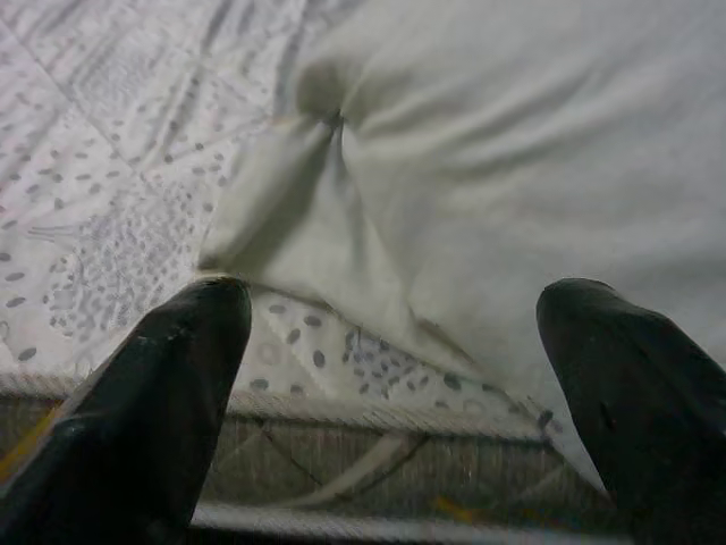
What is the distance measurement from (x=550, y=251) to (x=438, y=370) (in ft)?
0.279

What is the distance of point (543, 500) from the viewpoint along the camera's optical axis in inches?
8.29

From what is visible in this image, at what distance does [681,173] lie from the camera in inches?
5.23

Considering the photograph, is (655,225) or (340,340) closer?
(655,225)

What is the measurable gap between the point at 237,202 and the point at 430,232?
9.3 cm

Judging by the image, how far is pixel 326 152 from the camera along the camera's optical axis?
0.217 metres

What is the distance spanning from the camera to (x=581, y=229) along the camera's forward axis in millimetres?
147

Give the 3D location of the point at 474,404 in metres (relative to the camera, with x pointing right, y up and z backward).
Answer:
(0.048, -0.058, -0.205)

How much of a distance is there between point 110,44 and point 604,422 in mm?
454

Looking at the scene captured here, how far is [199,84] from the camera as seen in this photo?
349 mm

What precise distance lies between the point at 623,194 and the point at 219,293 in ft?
0.398

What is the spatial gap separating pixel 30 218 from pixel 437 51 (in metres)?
0.246

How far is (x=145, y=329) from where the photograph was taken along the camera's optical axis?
0.232ft

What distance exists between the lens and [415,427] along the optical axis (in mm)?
201

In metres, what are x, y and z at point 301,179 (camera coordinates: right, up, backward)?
(-0.031, 0.044, -0.218)

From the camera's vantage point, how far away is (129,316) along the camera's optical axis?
228mm

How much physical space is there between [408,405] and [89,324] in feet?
0.523

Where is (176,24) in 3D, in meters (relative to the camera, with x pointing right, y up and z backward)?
(-0.168, 0.222, -0.407)

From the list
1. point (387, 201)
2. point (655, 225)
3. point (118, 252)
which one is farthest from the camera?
point (118, 252)

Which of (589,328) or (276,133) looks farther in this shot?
(276,133)

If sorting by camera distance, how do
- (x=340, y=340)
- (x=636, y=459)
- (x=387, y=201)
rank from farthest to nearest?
(x=340, y=340) > (x=387, y=201) > (x=636, y=459)

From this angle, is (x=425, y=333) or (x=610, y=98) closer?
(x=610, y=98)

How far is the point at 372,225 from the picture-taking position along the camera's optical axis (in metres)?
0.209
